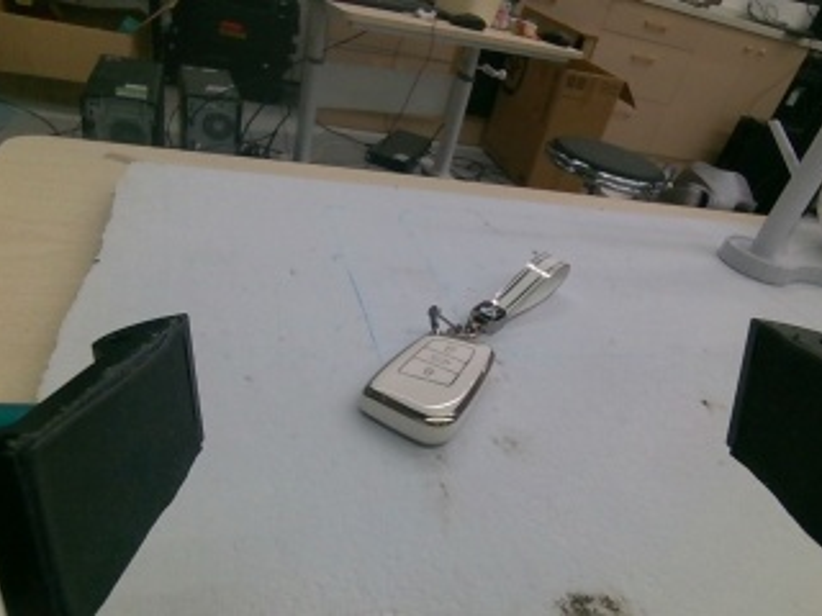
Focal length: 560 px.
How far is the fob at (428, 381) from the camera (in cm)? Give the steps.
Real span ≈ 3.7 cm
Edges: (390, 362), (467, 402)
Span in pixels = √((467 - 390)² + (402 - 362)²) = 87 px
Depth = focal length × real span / span in pixels = 560 × 3.7 / 87 = 23.8 cm
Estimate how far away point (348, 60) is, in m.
2.385
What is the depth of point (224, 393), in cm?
22.4
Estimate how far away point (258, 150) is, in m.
2.012
